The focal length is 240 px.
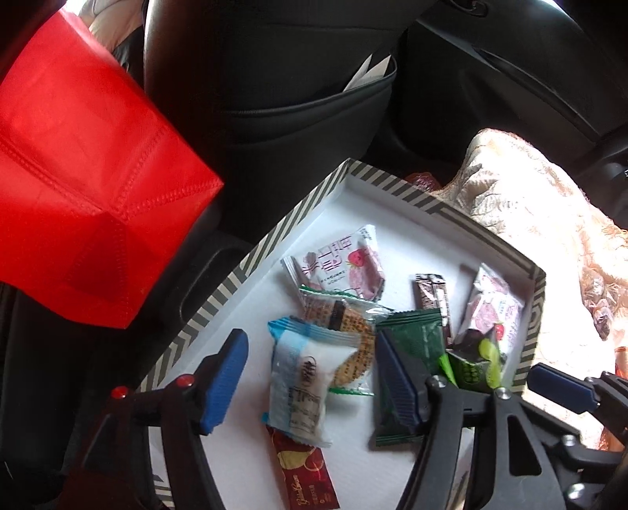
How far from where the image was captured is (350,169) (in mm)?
220

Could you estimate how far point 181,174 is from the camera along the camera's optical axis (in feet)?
0.452

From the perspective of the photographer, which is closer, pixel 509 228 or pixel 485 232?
pixel 485 232

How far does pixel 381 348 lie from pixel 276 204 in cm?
17.8

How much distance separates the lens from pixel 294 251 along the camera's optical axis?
205 millimetres

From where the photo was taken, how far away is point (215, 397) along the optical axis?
2.75 inches

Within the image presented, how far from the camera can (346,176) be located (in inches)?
8.90

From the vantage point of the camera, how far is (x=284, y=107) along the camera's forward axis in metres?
0.160

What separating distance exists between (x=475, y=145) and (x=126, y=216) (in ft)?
1.698

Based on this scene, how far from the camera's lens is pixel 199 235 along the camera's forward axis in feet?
0.637

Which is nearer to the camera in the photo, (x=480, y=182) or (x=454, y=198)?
(x=480, y=182)

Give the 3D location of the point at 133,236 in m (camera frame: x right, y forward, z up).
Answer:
(-0.104, 0.113, 0.020)

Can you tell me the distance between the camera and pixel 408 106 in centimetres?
49.7

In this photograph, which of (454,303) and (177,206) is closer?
(177,206)

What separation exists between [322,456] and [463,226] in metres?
0.213

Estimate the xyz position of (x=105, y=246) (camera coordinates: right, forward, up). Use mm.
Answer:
(-118, 101, 13)

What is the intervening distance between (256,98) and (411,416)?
20.7cm

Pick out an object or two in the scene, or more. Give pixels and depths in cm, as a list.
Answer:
- blue-white packet [298, 377]: 11.2 cm
- striped tray [251, 255]: 17.2 cm
